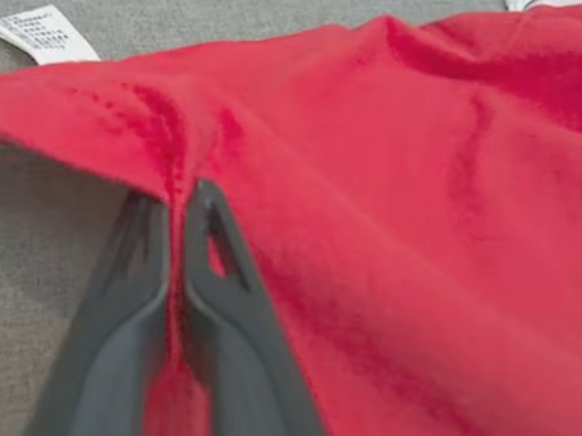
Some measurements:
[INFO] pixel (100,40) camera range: 7.6 in
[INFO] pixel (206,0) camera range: 8.9 in
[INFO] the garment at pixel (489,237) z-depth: 8.5 in
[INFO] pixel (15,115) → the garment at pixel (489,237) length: 6.0 in
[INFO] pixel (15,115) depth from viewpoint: 5.1 in
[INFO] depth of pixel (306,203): 6.5 in
